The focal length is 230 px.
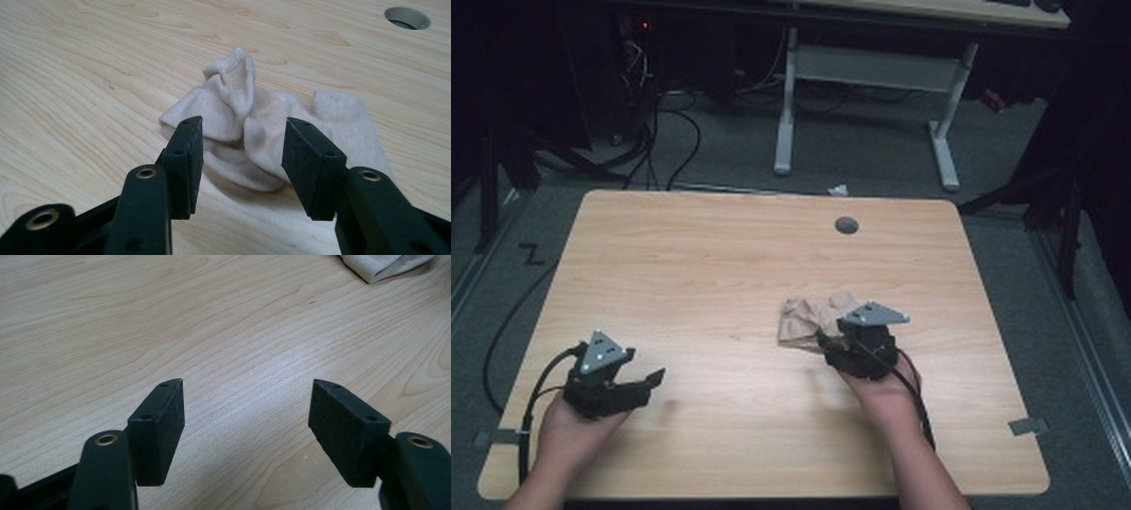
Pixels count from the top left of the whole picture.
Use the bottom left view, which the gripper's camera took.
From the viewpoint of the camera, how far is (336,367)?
0.174 metres

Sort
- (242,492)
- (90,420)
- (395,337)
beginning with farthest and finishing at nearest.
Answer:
(395,337) → (90,420) → (242,492)

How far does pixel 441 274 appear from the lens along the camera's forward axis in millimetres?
241

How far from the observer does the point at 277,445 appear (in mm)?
141

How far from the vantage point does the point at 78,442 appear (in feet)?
0.455

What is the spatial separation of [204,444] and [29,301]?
209 millimetres

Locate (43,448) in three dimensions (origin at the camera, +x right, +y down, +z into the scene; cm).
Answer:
(-10.8, 3.9, 13.6)

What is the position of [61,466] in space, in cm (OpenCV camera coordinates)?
(-9.4, 4.8, 13.1)

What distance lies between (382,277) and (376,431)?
0.771 feet

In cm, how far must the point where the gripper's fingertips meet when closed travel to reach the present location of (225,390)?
4.8

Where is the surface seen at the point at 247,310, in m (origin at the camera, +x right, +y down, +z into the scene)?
(0.019, -0.064, 0.206)

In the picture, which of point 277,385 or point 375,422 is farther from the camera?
point 277,385

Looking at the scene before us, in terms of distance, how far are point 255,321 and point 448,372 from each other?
0.494 feet

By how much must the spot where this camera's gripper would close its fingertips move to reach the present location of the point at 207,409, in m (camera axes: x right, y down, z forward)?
(-0.022, 0.010, 0.039)

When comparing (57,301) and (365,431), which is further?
(57,301)

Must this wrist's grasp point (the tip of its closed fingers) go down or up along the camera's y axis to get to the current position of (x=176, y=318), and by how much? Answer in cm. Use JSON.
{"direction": "up", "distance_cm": 6.3}

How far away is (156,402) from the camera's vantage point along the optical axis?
0.080m

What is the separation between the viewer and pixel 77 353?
17.5cm

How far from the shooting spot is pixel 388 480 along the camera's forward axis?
62 millimetres

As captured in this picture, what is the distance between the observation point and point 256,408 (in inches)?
6.06

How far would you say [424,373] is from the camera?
172mm

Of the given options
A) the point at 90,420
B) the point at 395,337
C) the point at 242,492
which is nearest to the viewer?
the point at 242,492

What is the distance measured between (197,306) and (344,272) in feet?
0.531

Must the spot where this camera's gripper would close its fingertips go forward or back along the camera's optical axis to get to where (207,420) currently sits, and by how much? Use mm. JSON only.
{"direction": "forward", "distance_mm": 35}

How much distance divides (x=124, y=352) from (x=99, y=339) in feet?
0.088

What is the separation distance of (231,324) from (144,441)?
146 mm
